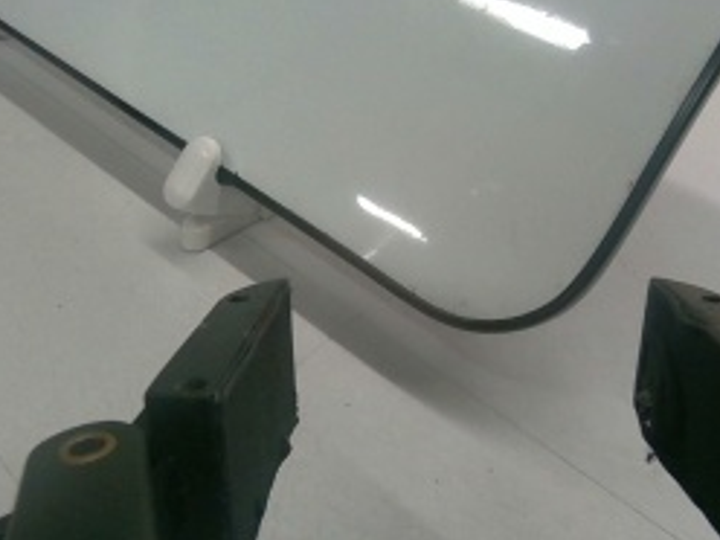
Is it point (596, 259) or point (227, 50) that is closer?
point (596, 259)

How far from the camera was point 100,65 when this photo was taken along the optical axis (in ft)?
0.71

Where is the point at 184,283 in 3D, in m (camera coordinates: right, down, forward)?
(-0.052, 0.004, 0.195)

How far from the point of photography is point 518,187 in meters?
0.15

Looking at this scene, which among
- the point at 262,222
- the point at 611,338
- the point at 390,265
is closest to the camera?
the point at 390,265

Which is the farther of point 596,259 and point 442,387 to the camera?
point 442,387

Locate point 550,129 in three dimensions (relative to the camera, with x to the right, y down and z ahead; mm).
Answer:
(45, -33, 146)

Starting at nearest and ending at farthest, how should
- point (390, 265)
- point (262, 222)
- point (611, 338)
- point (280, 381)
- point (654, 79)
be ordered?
1. point (280, 381)
2. point (654, 79)
3. point (390, 265)
4. point (611, 338)
5. point (262, 222)

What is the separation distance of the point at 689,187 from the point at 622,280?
0.07 metres

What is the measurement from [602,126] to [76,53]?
0.18 metres

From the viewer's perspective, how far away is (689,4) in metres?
0.13

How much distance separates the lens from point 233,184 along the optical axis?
7.39 inches

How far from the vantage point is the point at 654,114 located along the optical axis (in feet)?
0.45

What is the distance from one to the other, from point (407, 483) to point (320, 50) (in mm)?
116

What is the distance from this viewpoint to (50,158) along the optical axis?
0.766 ft

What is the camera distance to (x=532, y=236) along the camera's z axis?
146 mm

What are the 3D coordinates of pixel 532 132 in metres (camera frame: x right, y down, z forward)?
(0.041, -0.033, 0.147)

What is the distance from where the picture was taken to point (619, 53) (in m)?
0.14

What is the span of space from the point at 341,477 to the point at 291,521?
0.02 meters

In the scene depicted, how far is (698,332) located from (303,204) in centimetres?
11.6

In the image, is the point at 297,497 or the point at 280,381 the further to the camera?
the point at 297,497

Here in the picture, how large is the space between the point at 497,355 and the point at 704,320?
102 millimetres

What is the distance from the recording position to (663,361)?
8.9cm
